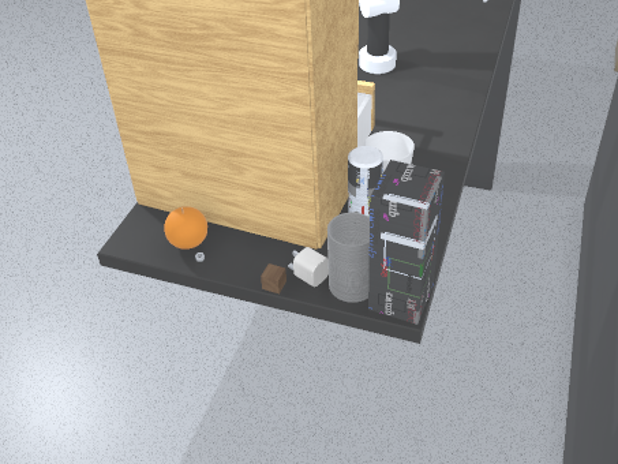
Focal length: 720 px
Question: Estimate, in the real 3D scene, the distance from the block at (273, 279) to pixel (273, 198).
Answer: Approx. 12.5 centimeters

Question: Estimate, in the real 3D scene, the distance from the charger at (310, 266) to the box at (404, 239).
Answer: Approx. 18.1 centimeters

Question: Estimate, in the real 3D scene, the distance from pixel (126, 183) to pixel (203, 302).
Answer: Approx. 62.0 centimeters

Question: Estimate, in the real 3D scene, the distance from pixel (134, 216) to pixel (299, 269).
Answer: Approx. 32.2 centimeters

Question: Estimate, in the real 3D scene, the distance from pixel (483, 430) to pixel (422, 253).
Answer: Approx. 92.3 centimeters

